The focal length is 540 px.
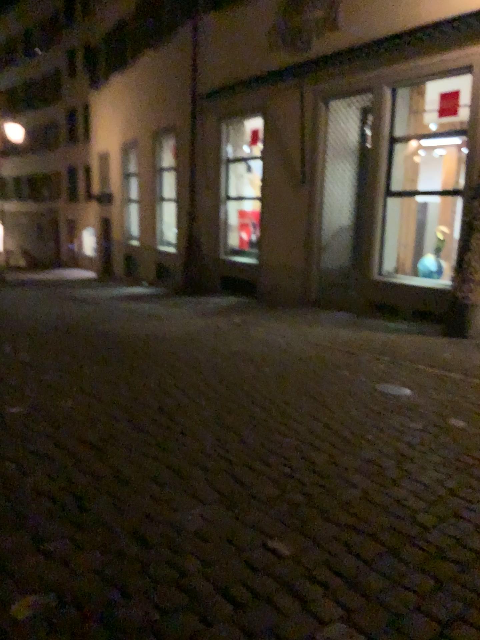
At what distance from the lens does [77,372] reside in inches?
179

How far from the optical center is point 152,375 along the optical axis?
4.62 meters

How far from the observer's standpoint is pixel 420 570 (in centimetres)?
221

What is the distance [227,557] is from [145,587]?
0.38 meters

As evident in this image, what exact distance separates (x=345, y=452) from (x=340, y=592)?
1.42 m

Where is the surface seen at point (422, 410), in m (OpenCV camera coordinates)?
(1.48, 0.78, 4.32)

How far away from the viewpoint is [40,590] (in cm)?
200

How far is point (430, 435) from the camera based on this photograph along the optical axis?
385cm

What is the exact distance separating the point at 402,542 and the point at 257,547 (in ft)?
2.18

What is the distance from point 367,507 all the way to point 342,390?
1938mm

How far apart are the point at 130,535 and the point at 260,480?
32.8 inches

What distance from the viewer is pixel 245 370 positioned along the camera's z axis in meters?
4.89

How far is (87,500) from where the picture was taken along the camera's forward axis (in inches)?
103

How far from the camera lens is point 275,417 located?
13.1 feet

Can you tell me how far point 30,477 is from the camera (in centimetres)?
283

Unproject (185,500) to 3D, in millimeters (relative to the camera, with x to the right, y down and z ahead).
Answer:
(-267, 926, 2658)

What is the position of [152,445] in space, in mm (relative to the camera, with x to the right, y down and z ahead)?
(-535, 817, 3322)
